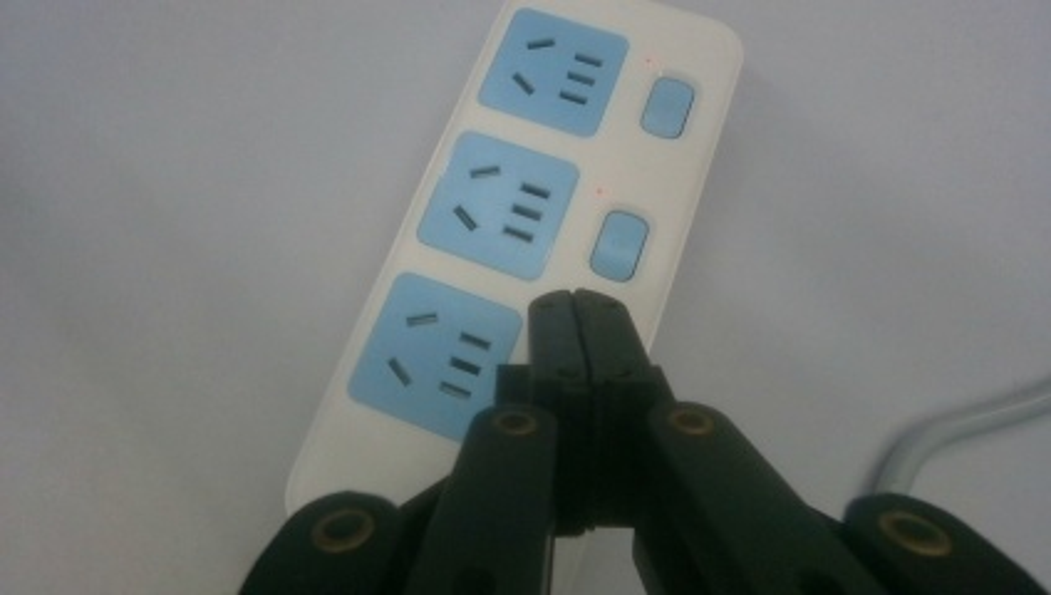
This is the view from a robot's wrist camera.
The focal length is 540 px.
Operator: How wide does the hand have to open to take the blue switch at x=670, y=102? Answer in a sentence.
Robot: Measured across, the blue switch at x=670, y=102 comes to 0.011m.
